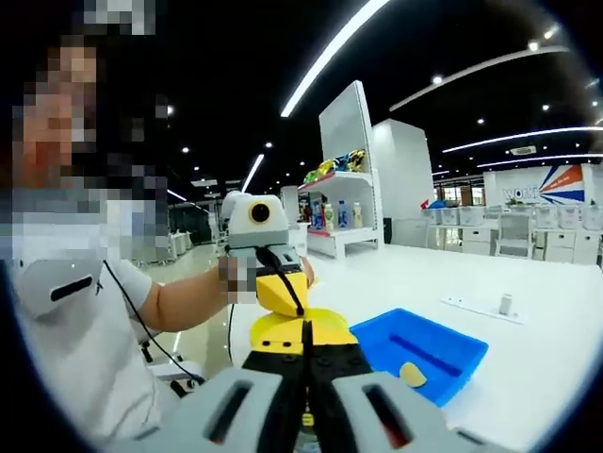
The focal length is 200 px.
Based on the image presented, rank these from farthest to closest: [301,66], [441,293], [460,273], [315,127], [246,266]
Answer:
[315,127], [301,66], [460,273], [441,293], [246,266]

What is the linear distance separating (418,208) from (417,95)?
179.5cm

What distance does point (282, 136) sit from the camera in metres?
3.826

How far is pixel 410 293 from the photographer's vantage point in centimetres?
57.4

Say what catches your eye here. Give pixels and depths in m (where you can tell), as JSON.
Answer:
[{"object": "white table", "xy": [528, 359]}, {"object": "blue box", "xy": [423, 344], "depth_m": 0.290}, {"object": "round yellow lid", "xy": [327, 318]}]

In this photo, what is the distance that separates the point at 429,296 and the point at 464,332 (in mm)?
227

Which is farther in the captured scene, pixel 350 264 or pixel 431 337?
pixel 350 264

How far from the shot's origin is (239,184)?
5.819 m

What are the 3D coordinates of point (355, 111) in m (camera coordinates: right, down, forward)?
(0.341, -0.894, 1.333)

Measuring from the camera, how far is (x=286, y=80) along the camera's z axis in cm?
213.8

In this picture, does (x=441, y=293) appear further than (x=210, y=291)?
Yes

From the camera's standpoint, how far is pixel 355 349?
0.251 feet

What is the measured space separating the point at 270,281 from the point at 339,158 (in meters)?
1.264

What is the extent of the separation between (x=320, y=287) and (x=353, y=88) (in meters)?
1.486

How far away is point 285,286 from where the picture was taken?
6.57 inches

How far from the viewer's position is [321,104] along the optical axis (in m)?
2.842

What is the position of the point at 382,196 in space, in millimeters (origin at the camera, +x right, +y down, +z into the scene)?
(1133, -477, 2996)

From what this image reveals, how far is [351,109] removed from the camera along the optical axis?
1.369 meters
